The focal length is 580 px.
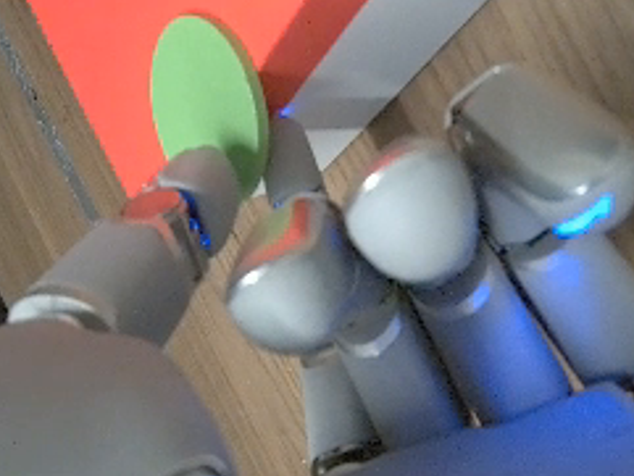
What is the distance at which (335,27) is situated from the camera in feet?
0.487

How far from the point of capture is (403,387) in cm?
9.8

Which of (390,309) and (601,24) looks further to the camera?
(601,24)

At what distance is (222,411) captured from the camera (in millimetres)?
367

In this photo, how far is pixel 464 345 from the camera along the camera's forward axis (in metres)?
0.092

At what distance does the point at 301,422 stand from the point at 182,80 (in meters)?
0.199

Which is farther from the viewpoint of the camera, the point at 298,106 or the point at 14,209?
the point at 14,209

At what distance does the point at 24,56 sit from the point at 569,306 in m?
0.423

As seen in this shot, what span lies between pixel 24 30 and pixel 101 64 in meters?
0.257

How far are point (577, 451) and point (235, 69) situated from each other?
0.366ft

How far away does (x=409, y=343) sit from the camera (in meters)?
0.098

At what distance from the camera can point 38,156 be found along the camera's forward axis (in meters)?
0.454

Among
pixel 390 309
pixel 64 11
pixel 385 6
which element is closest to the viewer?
pixel 390 309

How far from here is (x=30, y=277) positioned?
54.6 centimetres

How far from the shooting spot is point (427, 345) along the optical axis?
100mm

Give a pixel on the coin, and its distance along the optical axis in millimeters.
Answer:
(203, 88), 156 millimeters

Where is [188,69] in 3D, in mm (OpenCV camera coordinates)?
(-33, -40, 159)

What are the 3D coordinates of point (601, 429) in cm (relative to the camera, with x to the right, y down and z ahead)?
(3.6, 2.2, 7.0)
